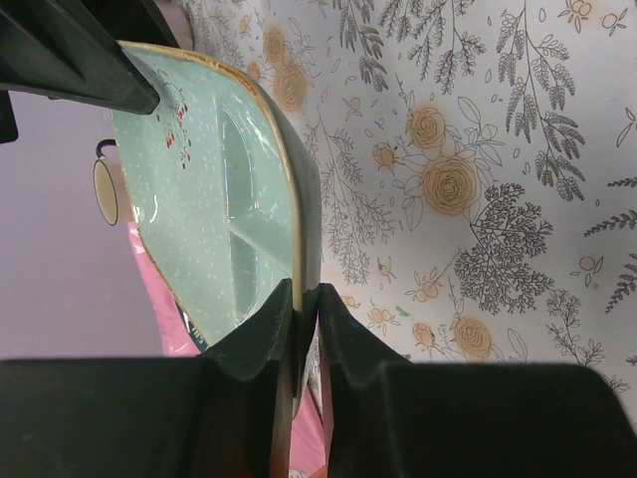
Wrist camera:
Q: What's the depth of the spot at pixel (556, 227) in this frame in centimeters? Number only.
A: 21.7
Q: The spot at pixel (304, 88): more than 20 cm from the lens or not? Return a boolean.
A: True
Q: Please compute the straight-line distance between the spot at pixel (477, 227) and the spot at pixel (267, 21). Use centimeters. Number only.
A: 25.7
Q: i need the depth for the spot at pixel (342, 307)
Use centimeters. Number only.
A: 11.4
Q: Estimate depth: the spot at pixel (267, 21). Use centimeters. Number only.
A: 34.7
